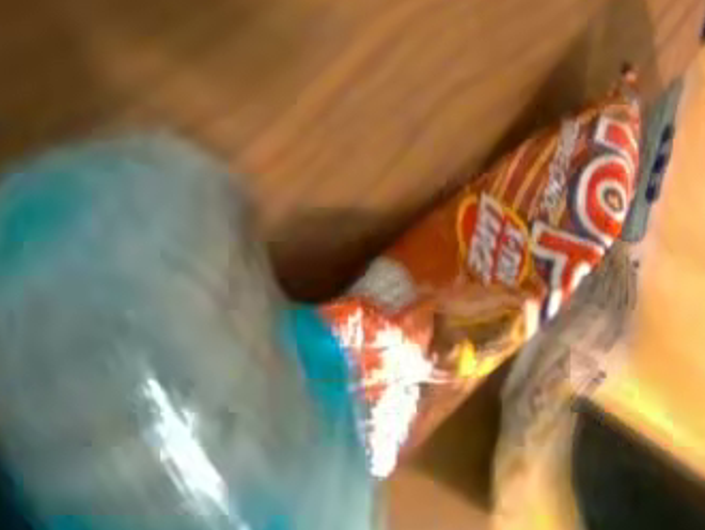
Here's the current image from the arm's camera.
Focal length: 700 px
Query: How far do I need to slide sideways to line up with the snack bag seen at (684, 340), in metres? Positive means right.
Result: 0.127
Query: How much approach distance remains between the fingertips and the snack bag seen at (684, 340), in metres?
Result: 0.115
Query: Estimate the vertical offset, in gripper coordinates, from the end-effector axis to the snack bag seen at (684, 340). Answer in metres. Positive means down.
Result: 0.059
